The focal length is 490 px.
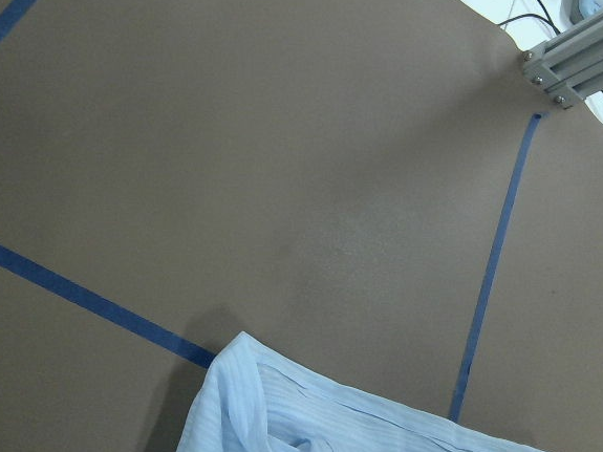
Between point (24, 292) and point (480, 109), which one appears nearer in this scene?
point (24, 292)

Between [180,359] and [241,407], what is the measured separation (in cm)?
4.7

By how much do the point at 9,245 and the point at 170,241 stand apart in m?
0.09

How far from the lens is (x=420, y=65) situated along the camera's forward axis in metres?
0.43

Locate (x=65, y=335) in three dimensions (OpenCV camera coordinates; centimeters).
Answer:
(-13.2, 6.1, 27.1)

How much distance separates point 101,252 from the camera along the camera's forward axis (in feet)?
0.95

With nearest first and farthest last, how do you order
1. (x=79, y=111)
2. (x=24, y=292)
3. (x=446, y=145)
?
(x=24, y=292), (x=79, y=111), (x=446, y=145)

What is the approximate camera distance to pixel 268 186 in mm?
346

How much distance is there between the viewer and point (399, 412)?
13.74 inches

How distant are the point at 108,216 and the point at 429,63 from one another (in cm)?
30.7

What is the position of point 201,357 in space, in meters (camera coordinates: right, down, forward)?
(-0.062, 0.081, 0.302)

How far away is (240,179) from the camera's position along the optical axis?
337 millimetres

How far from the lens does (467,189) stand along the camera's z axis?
42.6cm

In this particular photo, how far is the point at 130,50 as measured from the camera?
323 mm

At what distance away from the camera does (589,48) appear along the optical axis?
43.8cm

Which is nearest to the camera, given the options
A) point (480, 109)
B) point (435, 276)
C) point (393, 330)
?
point (393, 330)

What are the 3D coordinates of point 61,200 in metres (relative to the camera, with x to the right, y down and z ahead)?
(-0.142, -0.015, 0.285)

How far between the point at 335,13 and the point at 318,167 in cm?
13.9

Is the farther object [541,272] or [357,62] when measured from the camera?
[541,272]

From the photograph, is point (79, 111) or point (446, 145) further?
point (446, 145)

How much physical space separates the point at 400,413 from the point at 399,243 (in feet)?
0.41

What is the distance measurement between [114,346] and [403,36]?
34.5cm

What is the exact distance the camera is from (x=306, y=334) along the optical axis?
0.33 meters
